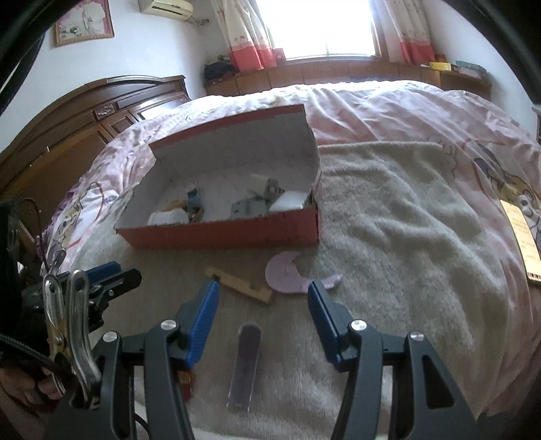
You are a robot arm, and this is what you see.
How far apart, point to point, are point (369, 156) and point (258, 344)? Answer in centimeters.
28.4 cm
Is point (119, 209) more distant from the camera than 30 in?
no
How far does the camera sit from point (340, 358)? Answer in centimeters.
6.2 cm
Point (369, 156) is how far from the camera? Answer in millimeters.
265 mm
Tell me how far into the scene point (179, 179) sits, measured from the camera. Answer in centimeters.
36.6 cm
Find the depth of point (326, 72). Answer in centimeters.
167.9 cm
